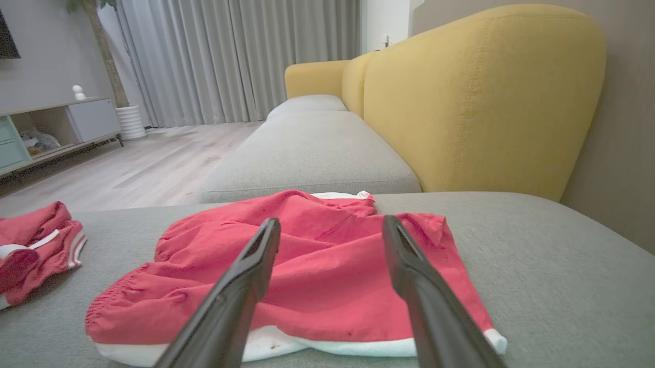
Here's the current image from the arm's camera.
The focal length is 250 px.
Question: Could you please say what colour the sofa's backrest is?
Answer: Yellow

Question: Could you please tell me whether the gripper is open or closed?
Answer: Open

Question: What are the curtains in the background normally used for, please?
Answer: Covering a window

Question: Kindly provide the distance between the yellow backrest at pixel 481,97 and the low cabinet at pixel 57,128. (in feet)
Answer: 9.8 feet

